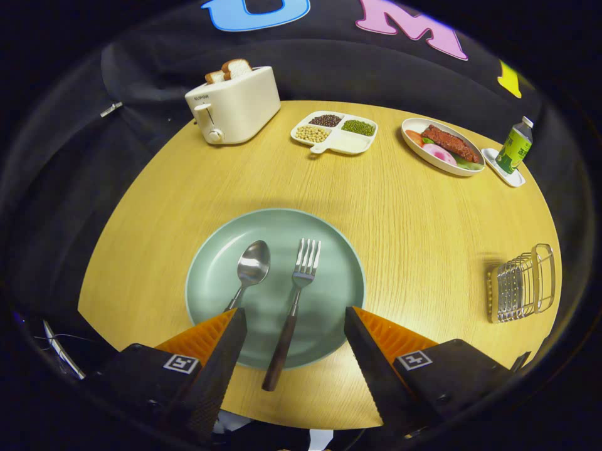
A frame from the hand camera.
How far off is the green plate at (334, 250) from whoever took this picture, in mm? Roughly is fine. Leave out the unit. -> 235
Say whether the fork at (294, 300) sits closer to the lens than the point at (349, 217) does. -> yes
what depth is the point at (200, 257) at
Measure in mm. Roughly is fine. Leave out the unit. -> 232
Is it the point at (327, 198) or the point at (390, 285) that's closer to the camera? -> point at (390, 285)
Estimate the camera's range to the point at (273, 144). Measure in mm. Roughly is fine. Leave out the unit. -> 389
From the camera, how far is the point at (359, 252), in mm? Roughly is fine. Leave out the unit. -> 242
Check whether the distance from the camera to the point at (299, 169) exceeds 530 mm. -> no
